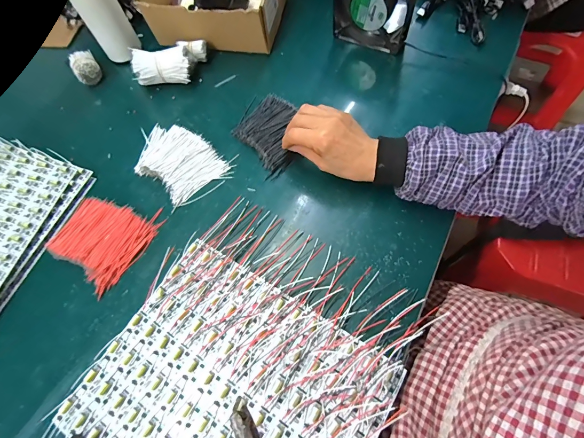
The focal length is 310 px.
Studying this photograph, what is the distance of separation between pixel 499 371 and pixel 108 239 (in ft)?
1.53

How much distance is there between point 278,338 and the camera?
343mm

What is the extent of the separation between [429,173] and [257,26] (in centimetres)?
36.7

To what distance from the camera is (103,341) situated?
36.2 centimetres

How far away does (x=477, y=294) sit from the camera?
0.44 m

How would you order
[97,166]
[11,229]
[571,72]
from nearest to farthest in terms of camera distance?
[11,229], [97,166], [571,72]

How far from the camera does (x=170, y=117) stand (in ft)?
1.66

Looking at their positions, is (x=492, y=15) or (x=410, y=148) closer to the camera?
(x=410, y=148)

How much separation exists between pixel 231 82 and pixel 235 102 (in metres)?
0.05

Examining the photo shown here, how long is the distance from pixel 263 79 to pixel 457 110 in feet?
1.02

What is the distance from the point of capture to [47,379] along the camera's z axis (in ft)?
1.15

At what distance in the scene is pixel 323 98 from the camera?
0.50 meters

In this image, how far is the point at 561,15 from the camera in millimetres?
827

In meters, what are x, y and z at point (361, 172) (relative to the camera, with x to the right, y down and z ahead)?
(0.086, -0.057, 0.384)

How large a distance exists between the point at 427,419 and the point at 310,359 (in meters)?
0.14

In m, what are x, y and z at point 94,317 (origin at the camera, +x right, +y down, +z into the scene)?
(-0.237, 0.118, 0.372)

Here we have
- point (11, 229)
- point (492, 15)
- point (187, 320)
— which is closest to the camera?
point (187, 320)

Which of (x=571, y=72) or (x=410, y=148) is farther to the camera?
(x=571, y=72)

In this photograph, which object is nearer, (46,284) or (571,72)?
(46,284)

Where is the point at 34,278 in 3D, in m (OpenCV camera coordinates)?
(-0.328, 0.076, 0.395)

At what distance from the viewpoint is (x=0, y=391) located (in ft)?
1.12

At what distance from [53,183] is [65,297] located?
168mm

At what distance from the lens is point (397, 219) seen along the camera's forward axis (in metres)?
0.40
